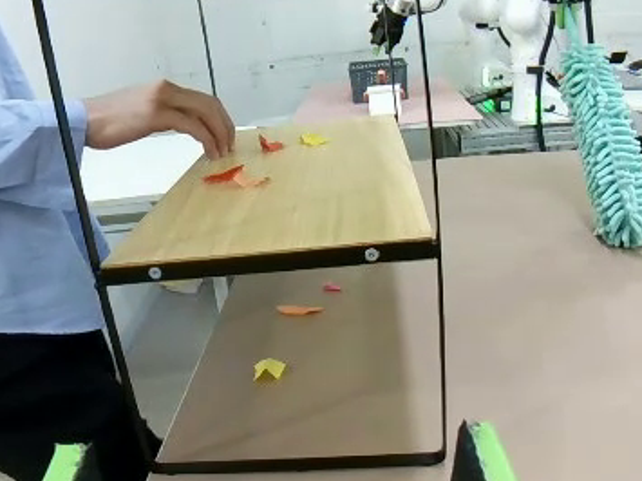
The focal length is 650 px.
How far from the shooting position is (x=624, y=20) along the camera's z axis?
132.59 inches

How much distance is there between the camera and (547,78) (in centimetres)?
223.9

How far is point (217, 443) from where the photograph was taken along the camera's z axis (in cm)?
45.5

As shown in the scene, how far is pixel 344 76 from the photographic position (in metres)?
3.588

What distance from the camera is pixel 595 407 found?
0.446m

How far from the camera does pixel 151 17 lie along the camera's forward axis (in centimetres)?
333.8

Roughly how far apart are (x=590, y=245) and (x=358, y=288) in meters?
0.284

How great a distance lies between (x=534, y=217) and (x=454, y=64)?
2.584 meters

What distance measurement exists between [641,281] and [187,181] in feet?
1.519

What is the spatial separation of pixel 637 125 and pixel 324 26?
201.7 centimetres

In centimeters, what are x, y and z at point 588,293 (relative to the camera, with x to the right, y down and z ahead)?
(26.8, 5.0, 61.3)

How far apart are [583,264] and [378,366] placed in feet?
0.943

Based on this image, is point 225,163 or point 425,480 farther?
point 225,163

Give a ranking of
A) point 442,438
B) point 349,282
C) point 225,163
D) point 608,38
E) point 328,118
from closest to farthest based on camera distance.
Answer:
1. point 442,438
2. point 225,163
3. point 349,282
4. point 328,118
5. point 608,38

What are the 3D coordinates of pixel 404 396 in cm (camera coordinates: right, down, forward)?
(6.6, 12.0, 49.2)

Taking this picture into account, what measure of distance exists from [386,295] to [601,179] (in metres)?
0.289

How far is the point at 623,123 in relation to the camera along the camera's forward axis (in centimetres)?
71.8

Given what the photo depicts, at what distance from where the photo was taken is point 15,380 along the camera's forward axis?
602 mm

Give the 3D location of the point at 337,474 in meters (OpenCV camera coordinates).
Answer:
(0.013, 0.155, 0.415)

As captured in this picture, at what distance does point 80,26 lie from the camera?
239.1 cm

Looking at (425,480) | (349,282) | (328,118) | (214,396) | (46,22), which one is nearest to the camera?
(46,22)

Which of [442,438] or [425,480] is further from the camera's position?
[442,438]

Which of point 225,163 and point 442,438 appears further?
point 225,163
